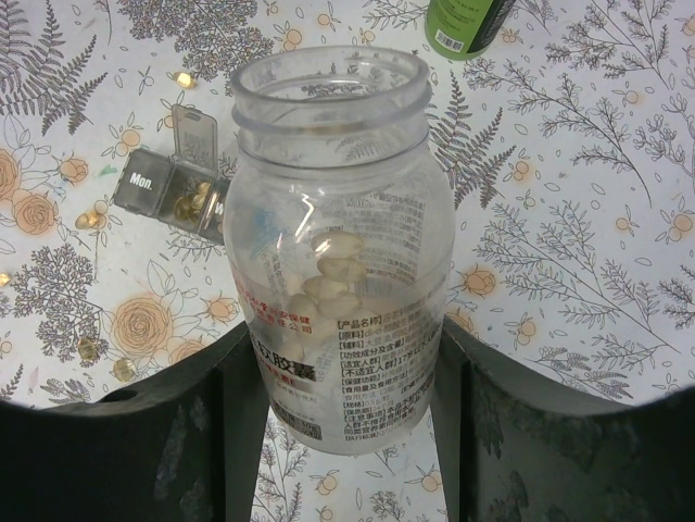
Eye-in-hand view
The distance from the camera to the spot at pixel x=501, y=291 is 28.6 cm.
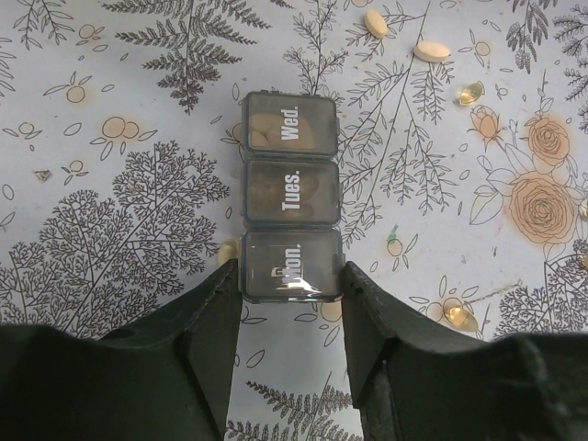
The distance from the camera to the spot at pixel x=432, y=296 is 17.4 cm.
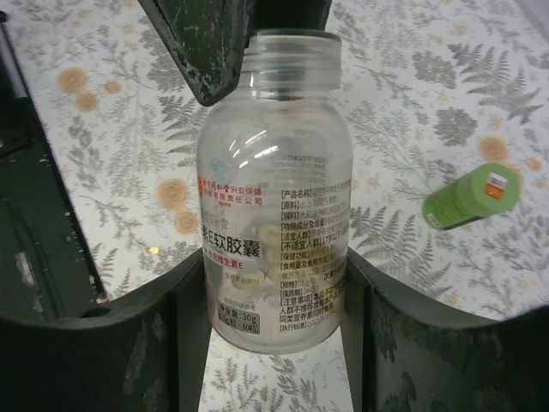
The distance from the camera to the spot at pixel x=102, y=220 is 40.5 cm.
